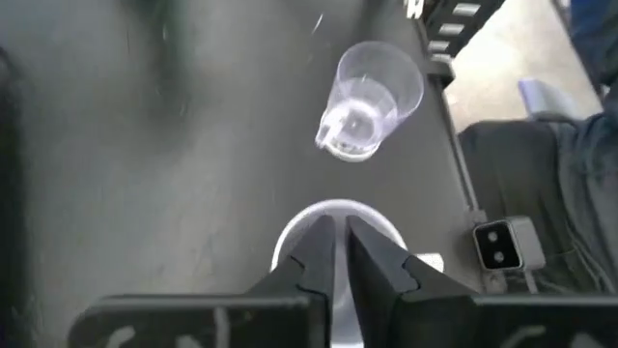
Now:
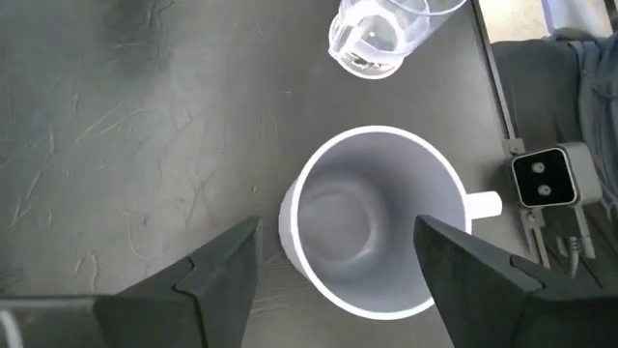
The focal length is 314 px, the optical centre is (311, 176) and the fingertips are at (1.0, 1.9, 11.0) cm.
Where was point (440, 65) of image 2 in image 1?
[413, 150]
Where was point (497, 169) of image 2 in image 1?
[462, 237]
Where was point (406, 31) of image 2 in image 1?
[380, 123]
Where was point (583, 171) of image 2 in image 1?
[527, 241]
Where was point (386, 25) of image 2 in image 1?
[366, 118]
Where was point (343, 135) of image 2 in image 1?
[313, 207]
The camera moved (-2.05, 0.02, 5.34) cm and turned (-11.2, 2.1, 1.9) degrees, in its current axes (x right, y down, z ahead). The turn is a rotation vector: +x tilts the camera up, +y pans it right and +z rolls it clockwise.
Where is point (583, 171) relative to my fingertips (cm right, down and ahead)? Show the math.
In image 1: (527, 241)
Lens distortion: small
Without the rotation = (527, 241) rotated by (11.2, -2.1, -1.9) degrees = (508, 171)
Parallax in x = 508 - 583 = -75 px
Pixels from centre = 508 - 311 = 197 px
Depth = (focal length · move right - pixels from centre · move ahead) / parallax = (314 · (-2.05) - 197 · 5.34) / (-75) = (-643.7 - 1051.98) / (-75) = -1695.68 / (-75) = 22.6 cm
Right of the camera ≈ 19.9 cm
Down from the camera ≈ -0.4 cm
Offset = (right, down, depth) - fingertips = (19.9, -0.4, 22.6) - (1.0, 1.9, 11.0) = (18.9, -2.3, 11.6) cm
If I closed now, would that point be between the fingertips? no
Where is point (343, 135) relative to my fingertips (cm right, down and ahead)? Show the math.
In image 1: (313, 207)
Lens distortion: small
Without the rotation = (313, 207) rotated by (11.2, -2.1, -1.9) degrees = (301, 146)
Parallax in x = 301 - 343 = -42 px
Pixels from centre = 301 - 311 = -10 px
Depth = (focal length · move right - pixels from centre · move ahead) / parallax = (314 · (-2.05) - (-10) · 5.34) / (-42) = (-643.7 - (-53.4)) / (-42) = -590.3 / (-42) = 14.1 cm
Right of the camera = (x - centre x) · depth / focal length = (343 - 311) · 14.1 / 314 = 1.4 cm
Down from the camera = (y - centre y) · depth / focal length = (135 - 176) · 14.1 / 314 = -1.8 cm
Offset = (right, down, depth) - fingertips = (1.4, -1.8, 14.1) - (1.0, 1.9, 11.0) = (0.4, -3.7, 3.1) cm
If I closed now, would that point be between the fingertips? no
